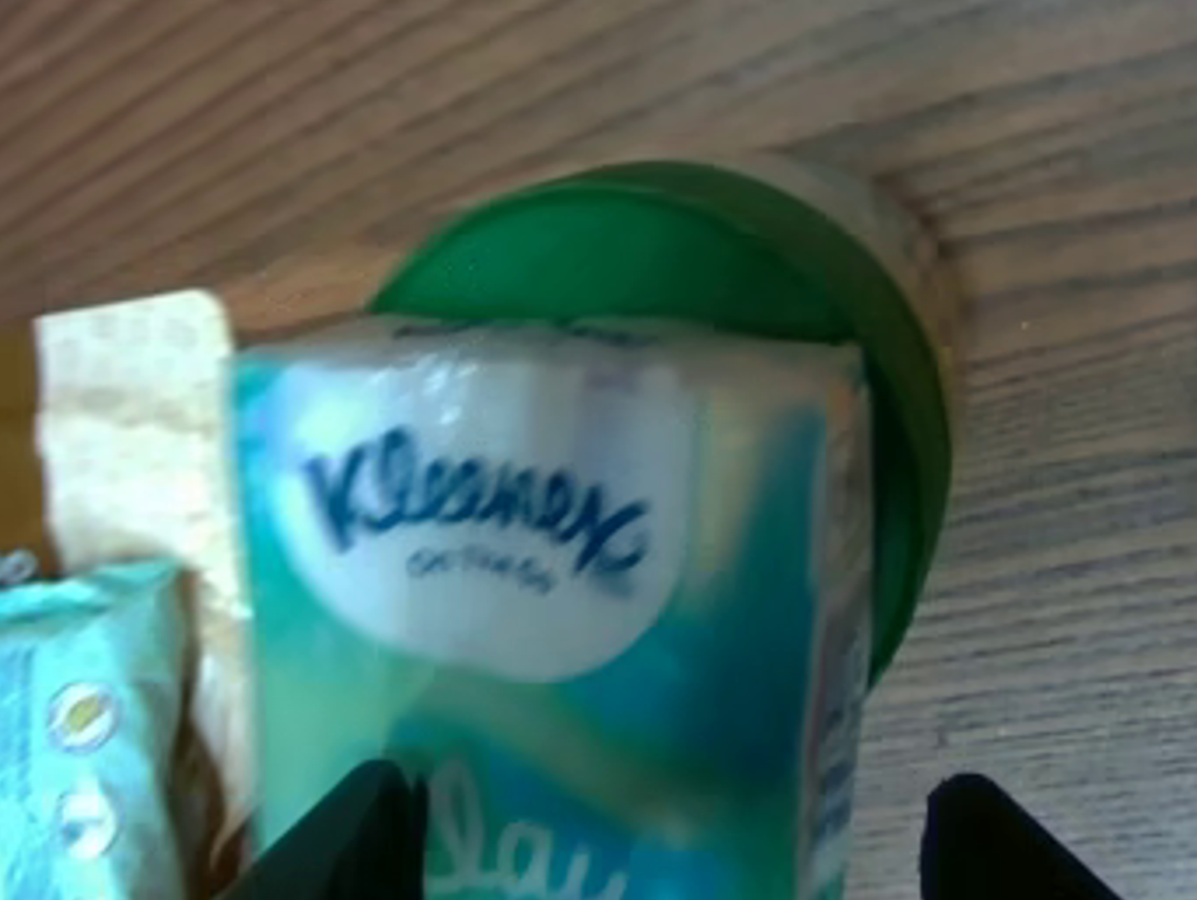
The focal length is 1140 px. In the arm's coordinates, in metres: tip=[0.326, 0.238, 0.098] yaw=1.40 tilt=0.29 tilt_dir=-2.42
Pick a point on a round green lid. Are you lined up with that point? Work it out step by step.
Round green lid: at (638, 239)
Where the gripper would land: (702, 828)
Gap right in the picture: about -0.012 m
Gap up in the picture: about 0.047 m
Picture right, in the arm's axes = (cos(yaw), sin(yaw)) = (cos(1.40), sin(1.40)) = (0.170, 0.985)
Picture up, in the arm's axes = (-sin(yaw), cos(yaw)) = (-0.985, 0.170)
Move = gap right * picture right + gap up * picture up = -0.012 * (0.170, 0.985) + 0.047 * (-0.985, 0.170) = (-0.048, -0.004) m
Goal = tip + move = (0.326, 0.238) + (-0.048, -0.004) = (0.278, 0.234) m
Distance to move = sqrt((-0.048)^2 + (-0.004)^2) = 0.048 m
Lined up (within 0.02 m)? 0.048 >= 0.02, so no
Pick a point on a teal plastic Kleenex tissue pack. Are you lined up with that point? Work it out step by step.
Teal plastic Kleenex tissue pack: at (554, 506)
Where the gripper would land: (702, 828)
Gap right in the picture: about -0.012 m
Gap up in the picture: about 0.027 m
Picture right, in the arm's axes = (cos(yaw), sin(yaw)) = (cos(1.40), sin(1.40)) = (0.170, 0.985)
Picture up, in the arm's axes = (-sin(yaw), cos(yaw)) = (-0.985, 0.170)
Move = gap right * picture right + gap up * picture up = -0.012 * (0.170, 0.985) + 0.027 * (-0.985, 0.170) = (-0.029, -0.007) m
Goal = tip + move = (0.326, 0.238) + (-0.029, -0.007) = (0.297, 0.231) m
Distance to move = sqrt((-0.029)^2 + (-0.007)^2) = 0.030 m
Lined up (within 0.02 m)? 0.030 >= 0.02, so no
